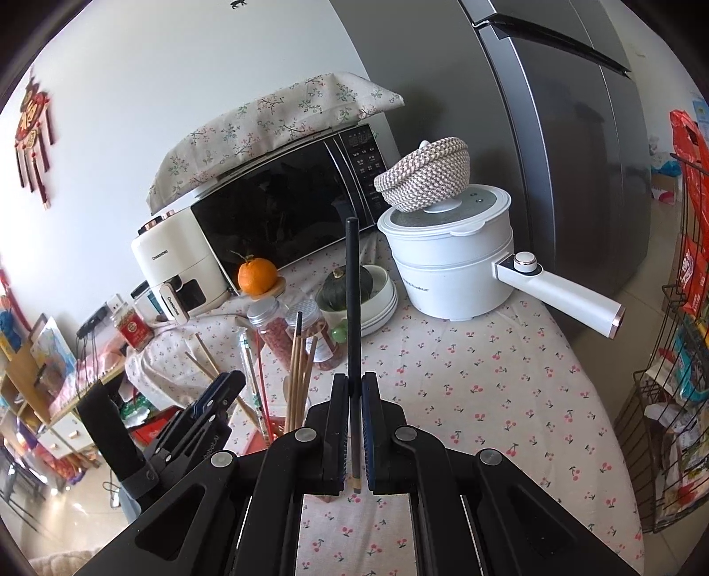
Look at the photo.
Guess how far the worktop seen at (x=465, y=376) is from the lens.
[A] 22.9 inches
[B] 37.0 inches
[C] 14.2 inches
C
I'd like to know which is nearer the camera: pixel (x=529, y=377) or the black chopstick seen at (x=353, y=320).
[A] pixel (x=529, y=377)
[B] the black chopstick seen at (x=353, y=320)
B
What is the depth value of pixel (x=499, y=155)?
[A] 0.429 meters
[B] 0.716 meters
A
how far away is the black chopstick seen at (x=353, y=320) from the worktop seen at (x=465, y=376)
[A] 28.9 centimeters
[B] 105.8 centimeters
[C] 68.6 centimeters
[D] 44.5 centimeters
A
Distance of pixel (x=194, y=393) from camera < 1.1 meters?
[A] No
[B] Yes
B
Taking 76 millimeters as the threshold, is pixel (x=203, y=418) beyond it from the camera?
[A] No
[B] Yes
B
